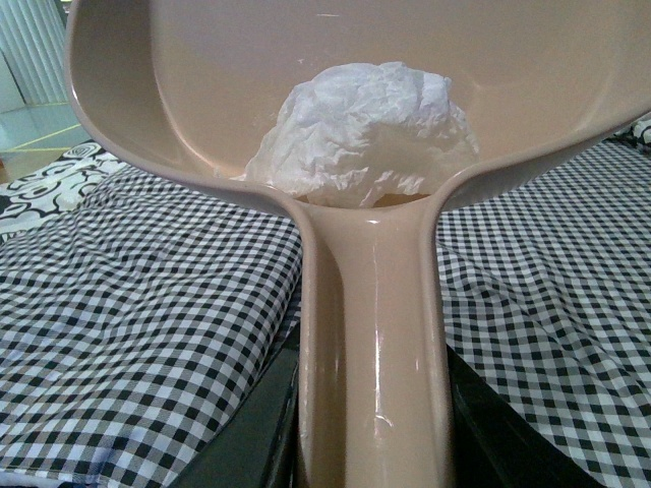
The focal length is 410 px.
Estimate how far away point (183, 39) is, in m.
0.19
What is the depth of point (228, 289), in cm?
48.9
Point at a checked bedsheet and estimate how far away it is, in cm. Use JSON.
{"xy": [122, 337], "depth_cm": 44.1}
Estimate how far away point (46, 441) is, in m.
0.30
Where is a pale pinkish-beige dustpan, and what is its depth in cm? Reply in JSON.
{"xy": [203, 81], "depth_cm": 19.2}
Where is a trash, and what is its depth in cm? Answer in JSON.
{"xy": [362, 127], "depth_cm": 11.4}
